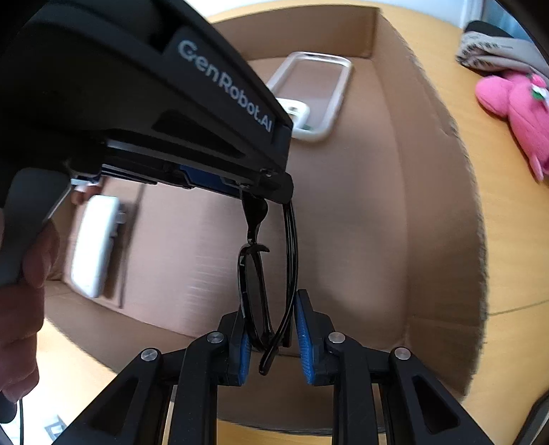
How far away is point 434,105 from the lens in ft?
0.306

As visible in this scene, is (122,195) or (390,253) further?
(122,195)

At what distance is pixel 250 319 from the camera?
9.0 cm

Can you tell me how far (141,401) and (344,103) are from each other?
0.796 feet

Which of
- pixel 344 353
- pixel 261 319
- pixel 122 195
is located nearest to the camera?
pixel 344 353

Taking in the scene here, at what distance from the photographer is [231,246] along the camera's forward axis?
0.518 ft

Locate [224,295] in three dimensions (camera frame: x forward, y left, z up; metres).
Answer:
(0.148, 0.036, -0.052)

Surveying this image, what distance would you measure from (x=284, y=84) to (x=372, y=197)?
0.152m

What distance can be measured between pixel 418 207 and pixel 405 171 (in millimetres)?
36

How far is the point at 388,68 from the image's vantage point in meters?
0.156

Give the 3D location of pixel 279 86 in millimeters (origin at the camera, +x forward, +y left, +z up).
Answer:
(200, -6, 145)

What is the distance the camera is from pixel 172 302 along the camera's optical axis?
15.3 centimetres

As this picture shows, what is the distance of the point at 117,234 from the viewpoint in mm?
185

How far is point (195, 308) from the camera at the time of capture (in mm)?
148

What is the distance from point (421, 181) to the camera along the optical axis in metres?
0.121

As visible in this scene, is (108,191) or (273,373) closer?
(273,373)

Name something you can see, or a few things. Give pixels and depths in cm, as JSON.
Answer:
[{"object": "sunglasses", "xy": [255, 277], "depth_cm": 9.6}]

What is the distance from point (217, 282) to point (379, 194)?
0.136 meters
